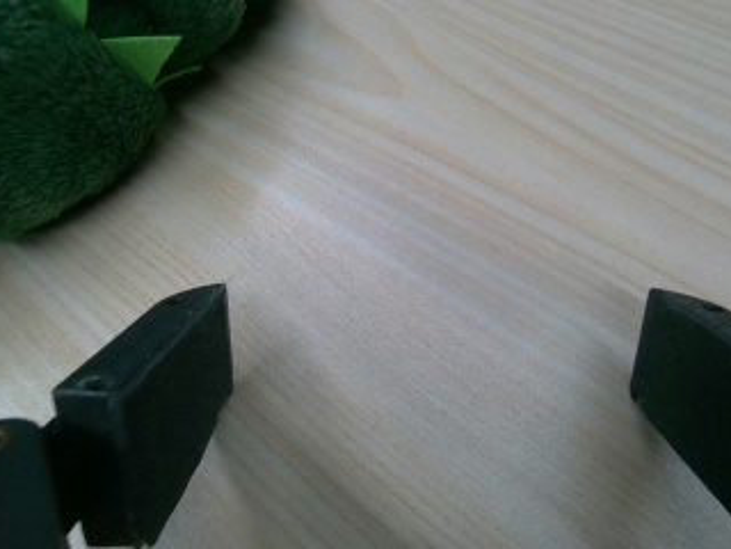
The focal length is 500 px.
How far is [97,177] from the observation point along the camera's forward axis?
0.401ft

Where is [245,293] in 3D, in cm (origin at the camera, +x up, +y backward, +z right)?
(-0.4, -11.4, -2.7)

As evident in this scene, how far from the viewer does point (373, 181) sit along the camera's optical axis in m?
0.128

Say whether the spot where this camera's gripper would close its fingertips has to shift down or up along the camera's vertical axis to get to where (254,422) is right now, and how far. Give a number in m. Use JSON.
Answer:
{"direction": "down", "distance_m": 0.023}

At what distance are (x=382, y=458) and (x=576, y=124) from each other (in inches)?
4.04

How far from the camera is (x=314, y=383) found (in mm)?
103

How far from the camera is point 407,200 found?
0.125 m

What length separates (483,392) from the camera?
0.101m

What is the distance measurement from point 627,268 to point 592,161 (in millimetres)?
33

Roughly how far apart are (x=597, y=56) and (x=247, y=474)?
150mm

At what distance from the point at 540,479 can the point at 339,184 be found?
0.267 feet

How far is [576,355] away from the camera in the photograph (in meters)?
0.103

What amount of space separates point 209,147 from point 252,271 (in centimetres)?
4.2

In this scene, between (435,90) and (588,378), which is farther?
(435,90)

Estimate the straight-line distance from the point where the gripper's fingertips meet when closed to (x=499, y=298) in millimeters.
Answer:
17

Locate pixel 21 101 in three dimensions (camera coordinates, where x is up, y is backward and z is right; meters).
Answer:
(0.036, -0.105, -0.071)

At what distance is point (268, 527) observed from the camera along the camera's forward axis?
3.56 inches

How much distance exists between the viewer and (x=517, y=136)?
13.4 centimetres

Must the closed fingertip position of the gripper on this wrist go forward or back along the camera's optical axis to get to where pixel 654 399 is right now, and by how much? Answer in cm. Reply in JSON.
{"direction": "back", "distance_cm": 2.8}

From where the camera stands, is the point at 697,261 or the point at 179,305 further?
the point at 697,261

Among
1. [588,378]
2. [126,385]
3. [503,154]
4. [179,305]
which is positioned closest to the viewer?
[126,385]

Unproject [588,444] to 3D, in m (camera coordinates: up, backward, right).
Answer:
(-0.033, -0.095, 0.043)

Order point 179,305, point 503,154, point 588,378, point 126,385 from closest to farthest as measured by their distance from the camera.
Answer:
point 126,385 → point 179,305 → point 588,378 → point 503,154

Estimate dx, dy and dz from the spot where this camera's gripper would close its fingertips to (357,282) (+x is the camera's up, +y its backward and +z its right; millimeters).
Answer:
(5, -2, -15)

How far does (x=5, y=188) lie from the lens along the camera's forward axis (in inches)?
4.26

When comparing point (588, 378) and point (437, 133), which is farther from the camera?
point (437, 133)
